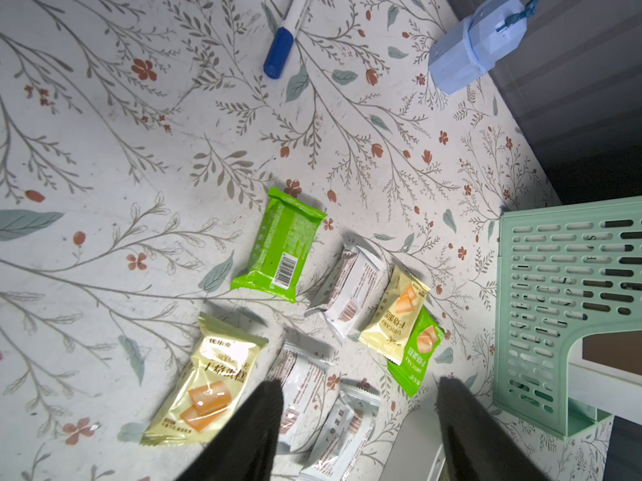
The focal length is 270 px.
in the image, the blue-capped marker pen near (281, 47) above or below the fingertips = Above.
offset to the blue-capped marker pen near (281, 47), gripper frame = Left: 0.064 m, up: 0.122 m and forward: 0.213 m.
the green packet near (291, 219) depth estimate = 0.230 m.
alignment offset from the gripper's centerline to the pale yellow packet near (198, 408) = Left: 0.110 m and down: 0.095 m.
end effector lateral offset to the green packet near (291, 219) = Left: 0.055 m.
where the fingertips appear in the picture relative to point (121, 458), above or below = Above.
